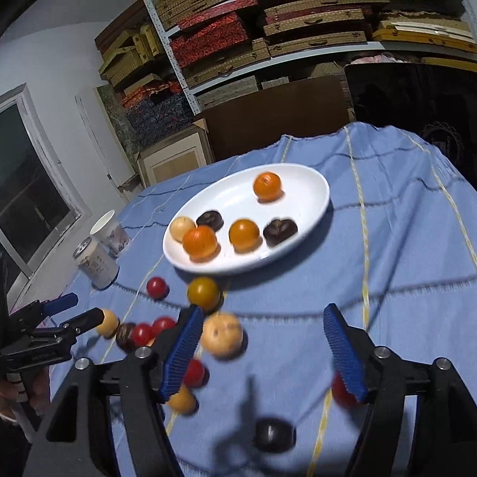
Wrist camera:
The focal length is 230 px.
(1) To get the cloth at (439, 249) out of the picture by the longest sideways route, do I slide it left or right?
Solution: left
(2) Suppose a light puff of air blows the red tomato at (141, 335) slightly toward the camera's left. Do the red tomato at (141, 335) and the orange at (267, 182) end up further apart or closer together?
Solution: further apart
